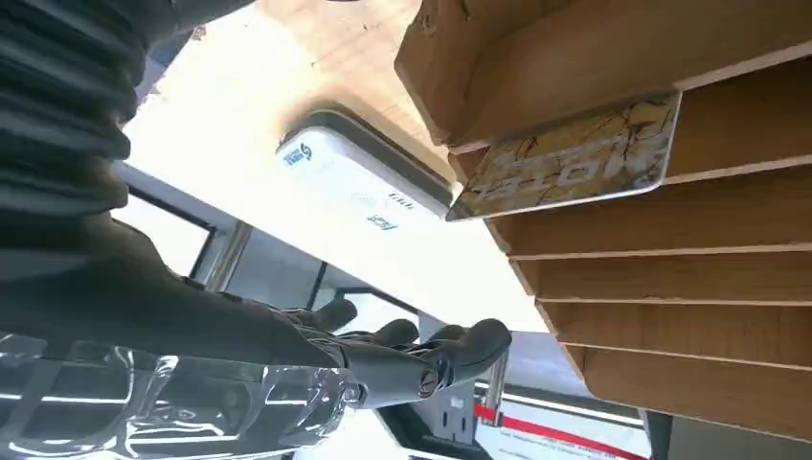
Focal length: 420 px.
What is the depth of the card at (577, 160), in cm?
10.3
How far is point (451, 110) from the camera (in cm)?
14.8
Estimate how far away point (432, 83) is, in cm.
14.2
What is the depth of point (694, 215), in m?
0.126
